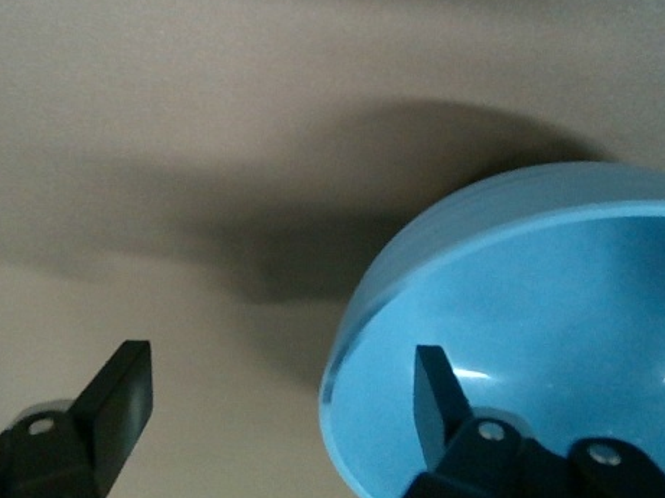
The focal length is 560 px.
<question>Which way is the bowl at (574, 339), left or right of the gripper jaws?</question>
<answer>Right</answer>
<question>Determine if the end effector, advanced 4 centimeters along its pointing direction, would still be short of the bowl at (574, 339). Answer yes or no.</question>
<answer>No</answer>
